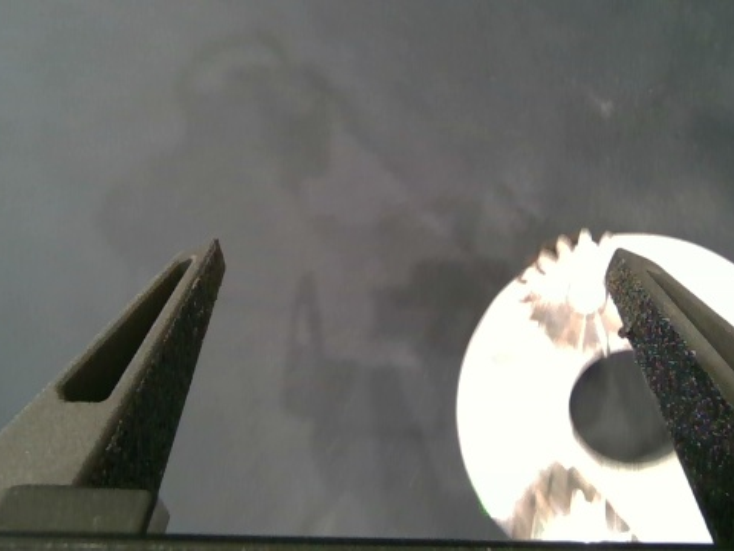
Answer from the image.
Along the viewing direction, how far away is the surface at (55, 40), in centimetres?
around 22.7 cm
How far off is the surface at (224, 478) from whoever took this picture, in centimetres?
around 21.4 cm
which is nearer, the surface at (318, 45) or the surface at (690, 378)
the surface at (690, 378)
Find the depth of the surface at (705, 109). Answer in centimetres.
around 20.1 cm
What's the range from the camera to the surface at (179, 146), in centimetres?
around 21.9 cm
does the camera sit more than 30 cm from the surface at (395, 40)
no
